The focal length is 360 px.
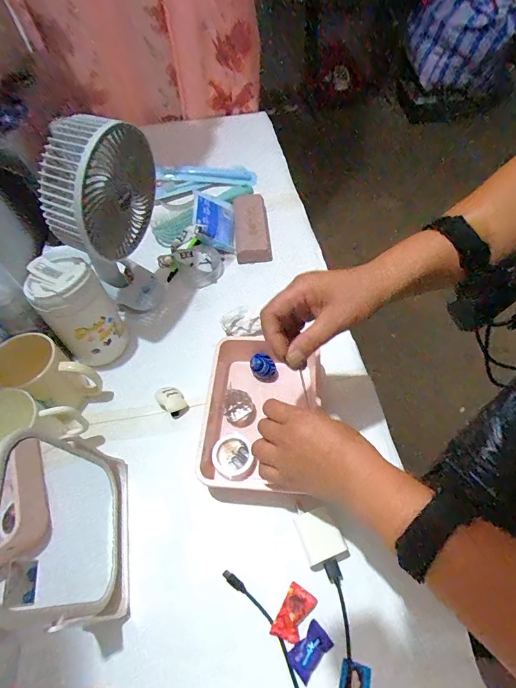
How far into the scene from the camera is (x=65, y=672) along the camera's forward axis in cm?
35.5

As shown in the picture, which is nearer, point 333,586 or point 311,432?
point 311,432

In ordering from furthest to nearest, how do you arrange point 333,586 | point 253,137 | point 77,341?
1. point 253,137
2. point 77,341
3. point 333,586

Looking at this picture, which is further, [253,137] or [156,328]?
[253,137]

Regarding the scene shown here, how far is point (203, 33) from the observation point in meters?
0.820

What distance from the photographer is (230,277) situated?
0.655 metres

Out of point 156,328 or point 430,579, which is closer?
point 430,579

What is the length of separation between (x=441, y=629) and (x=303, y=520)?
0.161m

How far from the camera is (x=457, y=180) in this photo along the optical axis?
2.333 feet

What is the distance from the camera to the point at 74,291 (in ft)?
1.446

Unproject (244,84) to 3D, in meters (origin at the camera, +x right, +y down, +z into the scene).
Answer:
(-0.036, -0.682, 0.951)

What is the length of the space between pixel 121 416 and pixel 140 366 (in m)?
0.087

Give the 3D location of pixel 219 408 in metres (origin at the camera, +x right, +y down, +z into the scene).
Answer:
(-0.054, 0.089, 0.501)

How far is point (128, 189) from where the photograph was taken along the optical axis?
46.7cm

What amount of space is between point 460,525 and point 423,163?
675 millimetres

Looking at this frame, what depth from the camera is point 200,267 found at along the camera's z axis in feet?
2.088

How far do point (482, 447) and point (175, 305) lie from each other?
0.485m

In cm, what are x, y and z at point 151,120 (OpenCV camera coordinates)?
(-31.8, -66.8, 108.5)

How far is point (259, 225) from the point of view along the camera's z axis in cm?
68.2

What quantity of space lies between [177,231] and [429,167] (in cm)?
51.4

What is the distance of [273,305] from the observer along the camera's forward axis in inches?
12.97

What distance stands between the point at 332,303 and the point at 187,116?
1.074 m

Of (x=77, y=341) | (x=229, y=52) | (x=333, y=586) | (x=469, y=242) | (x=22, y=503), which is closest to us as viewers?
(x=469, y=242)
